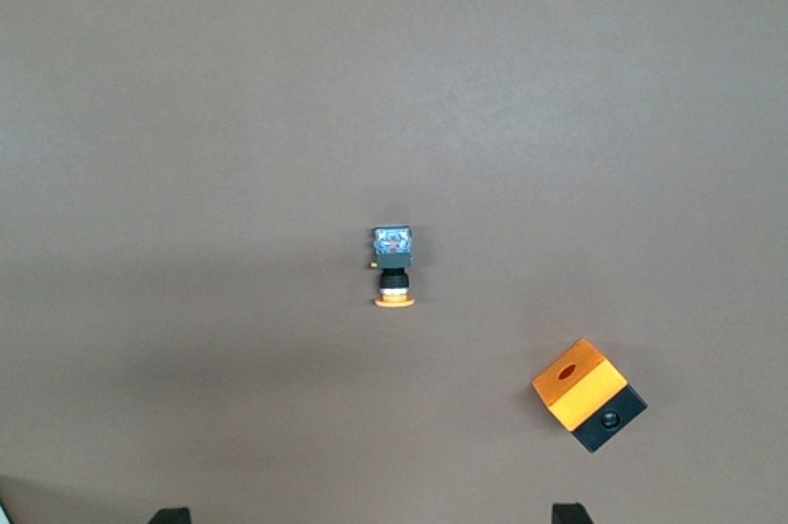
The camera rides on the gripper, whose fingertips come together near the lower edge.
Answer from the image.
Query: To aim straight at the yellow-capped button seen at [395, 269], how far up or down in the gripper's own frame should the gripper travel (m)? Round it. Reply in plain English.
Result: About 0.03 m up.
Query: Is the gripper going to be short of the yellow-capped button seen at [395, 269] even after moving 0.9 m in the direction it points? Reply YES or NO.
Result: NO
